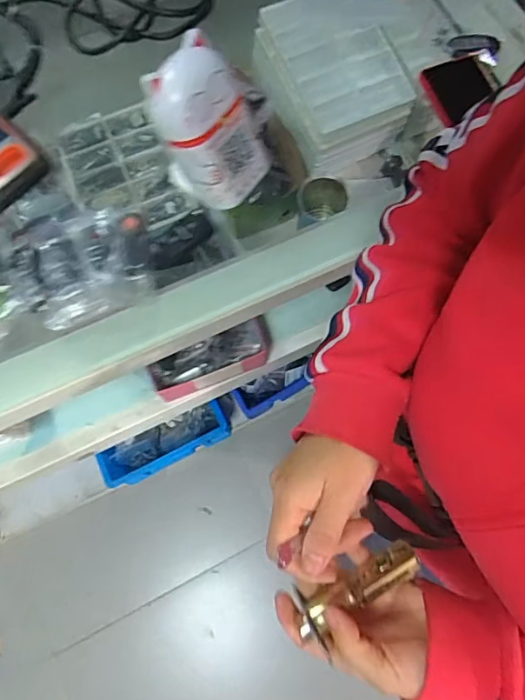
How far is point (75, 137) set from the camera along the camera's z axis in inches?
32.38

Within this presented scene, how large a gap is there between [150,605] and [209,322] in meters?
0.985

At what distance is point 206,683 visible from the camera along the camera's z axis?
118.9 cm

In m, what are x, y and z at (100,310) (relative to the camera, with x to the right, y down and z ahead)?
(-0.161, -0.040, 0.500)

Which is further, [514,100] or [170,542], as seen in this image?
[170,542]

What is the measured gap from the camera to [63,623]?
1.221 m

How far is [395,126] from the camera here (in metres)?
0.818

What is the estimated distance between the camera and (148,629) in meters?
1.224

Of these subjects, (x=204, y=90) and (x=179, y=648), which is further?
(x=179, y=648)

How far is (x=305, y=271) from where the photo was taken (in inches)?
21.03

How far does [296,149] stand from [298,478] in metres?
0.627

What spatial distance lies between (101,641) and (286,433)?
0.658 metres

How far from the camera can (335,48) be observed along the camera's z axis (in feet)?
2.549

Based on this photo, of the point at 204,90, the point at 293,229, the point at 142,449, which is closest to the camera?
the point at 204,90

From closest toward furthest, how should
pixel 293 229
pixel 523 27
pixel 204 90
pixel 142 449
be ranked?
pixel 204 90, pixel 523 27, pixel 293 229, pixel 142 449

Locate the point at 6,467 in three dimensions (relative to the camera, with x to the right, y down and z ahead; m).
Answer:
(-0.378, 0.172, 0.753)

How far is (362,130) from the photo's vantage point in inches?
31.18

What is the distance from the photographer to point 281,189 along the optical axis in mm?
805

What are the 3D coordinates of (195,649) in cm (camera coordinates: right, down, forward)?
(-15.9, 70.8, 121.1)

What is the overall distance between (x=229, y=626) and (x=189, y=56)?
1.205m

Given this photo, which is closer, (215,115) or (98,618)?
(215,115)

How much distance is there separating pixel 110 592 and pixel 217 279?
3.382 ft

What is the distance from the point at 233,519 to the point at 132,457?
300 mm
